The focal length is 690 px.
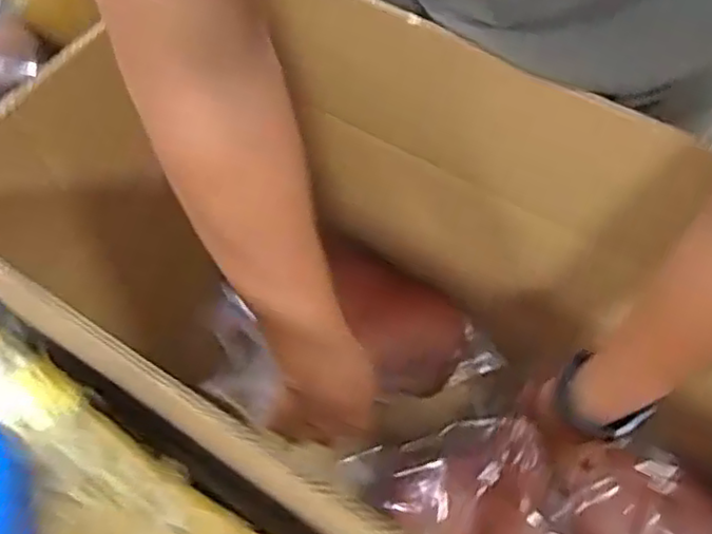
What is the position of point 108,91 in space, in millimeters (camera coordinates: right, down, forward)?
(-178, -129, 505)

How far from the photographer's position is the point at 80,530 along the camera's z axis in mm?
456

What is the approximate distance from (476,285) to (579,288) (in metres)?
0.13

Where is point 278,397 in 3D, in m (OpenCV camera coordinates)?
(-0.063, 0.109, 0.599)

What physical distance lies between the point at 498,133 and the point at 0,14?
43.2 centimetres

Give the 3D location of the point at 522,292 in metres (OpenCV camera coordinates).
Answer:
(0.168, 0.024, 0.677)

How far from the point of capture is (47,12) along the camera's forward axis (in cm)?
65.5

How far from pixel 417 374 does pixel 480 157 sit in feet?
0.80

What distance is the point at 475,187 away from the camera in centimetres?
60.6

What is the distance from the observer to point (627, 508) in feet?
2.38

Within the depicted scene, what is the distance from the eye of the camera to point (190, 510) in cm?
46.4

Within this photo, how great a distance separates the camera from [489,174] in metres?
0.59

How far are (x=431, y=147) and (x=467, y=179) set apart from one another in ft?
0.14

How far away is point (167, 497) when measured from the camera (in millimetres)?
468

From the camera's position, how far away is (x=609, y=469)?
752 mm

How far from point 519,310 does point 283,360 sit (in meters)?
0.31

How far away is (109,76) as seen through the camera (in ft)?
1.64

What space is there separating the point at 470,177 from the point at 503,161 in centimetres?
3.7
